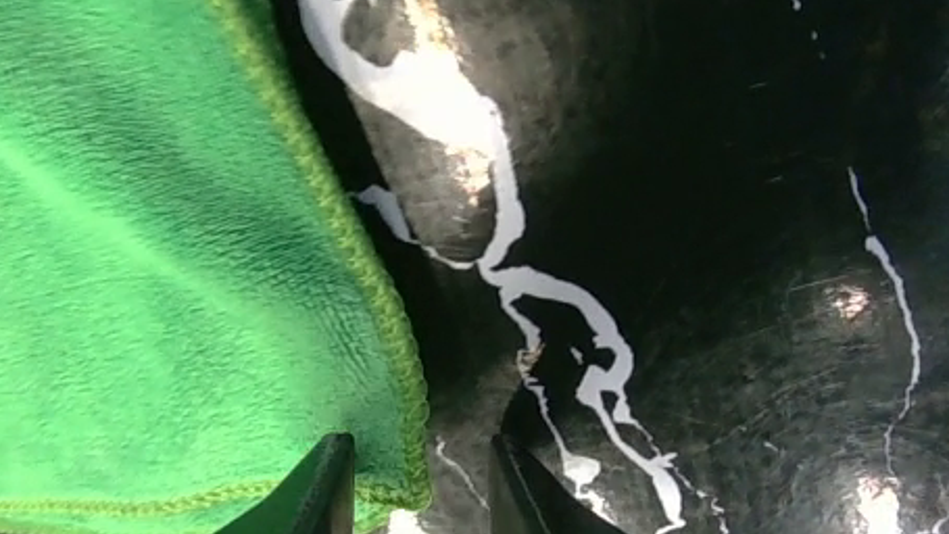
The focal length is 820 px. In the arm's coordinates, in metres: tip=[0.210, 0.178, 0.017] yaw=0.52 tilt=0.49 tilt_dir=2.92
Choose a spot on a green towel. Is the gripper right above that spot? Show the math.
Green towel: at (71, 288)
Where the gripper would land: (420, 457)
Gap right in the image ≈ -0.071 m
Gap up in the image ≈ 0.023 m
Image right, in the arm's axes = (cos(yaw), sin(yaw)) = (cos(0.52), sin(0.52)) = (0.868, 0.497)
Image up, in the arm's axes = (-sin(yaw), cos(yaw)) = (-0.497, 0.868)
Move = gap right × image right + gap up × image up = -0.071 × (0.868, 0.497) + 0.023 × (-0.497, 0.868) = (-0.073, -0.015) m
New position = tip + move = (0.210, 0.178) + (-0.073, -0.015) = (0.137, 0.163) m
Distance to move = √((-0.073)² + (-0.015)²) = 0.075 m
Lined up (within 0.02 m)? 0.075 ≥ 0.02, so no
